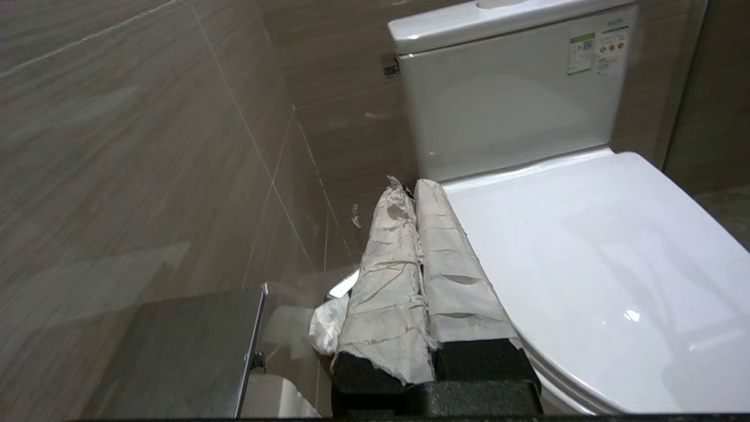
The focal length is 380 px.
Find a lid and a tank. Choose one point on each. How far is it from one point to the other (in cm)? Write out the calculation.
Lid: pixel (586, 264), depth ≈ 55.4 cm
Tank: pixel (504, 99), depth ≈ 71.2 cm
Offset in the image plane ≈ 29.7 cm
Depth offset = 71.2 − 55.4 = 15.8 cm
Total distance = √(offset in the image plane² + depth offset²) = √(29.7² + 15.8²) = 33.6 cm
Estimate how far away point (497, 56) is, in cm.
65.8
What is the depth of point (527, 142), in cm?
77.9
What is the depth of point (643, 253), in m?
0.55
